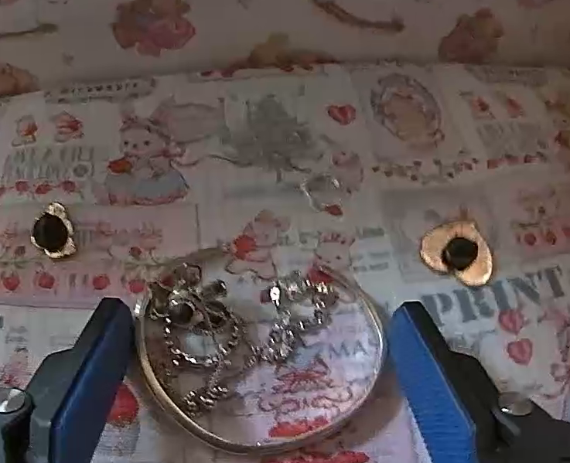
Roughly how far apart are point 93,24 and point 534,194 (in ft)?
0.57

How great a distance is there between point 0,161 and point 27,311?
6.1 centimetres

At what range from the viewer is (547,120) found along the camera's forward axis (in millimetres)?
180

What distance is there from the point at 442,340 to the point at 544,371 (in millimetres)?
61

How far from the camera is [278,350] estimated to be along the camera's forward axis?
0.419ft

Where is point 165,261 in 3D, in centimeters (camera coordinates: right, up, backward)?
(-3.5, -0.9, -13.7)

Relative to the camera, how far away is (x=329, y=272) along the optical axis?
0.14 meters

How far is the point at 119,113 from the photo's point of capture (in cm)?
16.3

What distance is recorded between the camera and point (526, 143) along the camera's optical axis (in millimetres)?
172

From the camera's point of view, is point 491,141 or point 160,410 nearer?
point 160,410

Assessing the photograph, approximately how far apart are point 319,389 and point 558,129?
0.15 m

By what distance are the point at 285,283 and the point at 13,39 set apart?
0.425 ft

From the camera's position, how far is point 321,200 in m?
0.15

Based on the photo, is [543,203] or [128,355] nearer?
[128,355]

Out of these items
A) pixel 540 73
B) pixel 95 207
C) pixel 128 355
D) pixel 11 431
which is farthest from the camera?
pixel 540 73

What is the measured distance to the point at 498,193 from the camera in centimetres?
15.9

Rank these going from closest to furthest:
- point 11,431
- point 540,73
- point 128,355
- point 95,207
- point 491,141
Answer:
point 11,431
point 128,355
point 95,207
point 491,141
point 540,73

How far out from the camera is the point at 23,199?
14.1 cm

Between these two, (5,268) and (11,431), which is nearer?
(11,431)

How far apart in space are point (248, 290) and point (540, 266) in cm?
9.7

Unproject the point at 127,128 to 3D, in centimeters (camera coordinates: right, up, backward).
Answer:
(-5.6, 3.6, -16.0)

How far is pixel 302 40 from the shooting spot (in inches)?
6.80

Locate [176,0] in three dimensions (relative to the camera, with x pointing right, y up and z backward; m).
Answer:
(-0.037, 0.079, -0.146)
